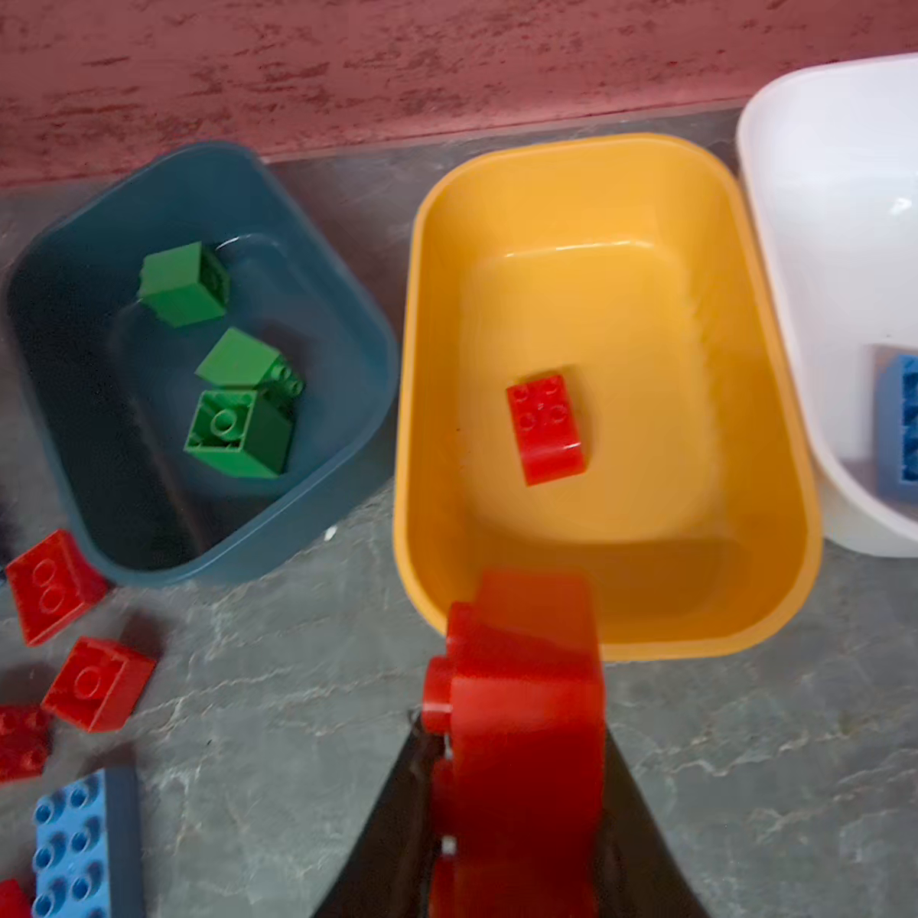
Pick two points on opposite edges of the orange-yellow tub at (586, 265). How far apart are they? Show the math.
Physical size ~ 24.3 cm
Opposite edges: (585, 140), (614, 658)
Size in pixels = sqrt((614 - 585)**2 + (658 - 140)**2) = 519 px
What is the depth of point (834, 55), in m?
0.37
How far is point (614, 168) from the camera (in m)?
0.28
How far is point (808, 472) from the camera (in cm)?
19.5
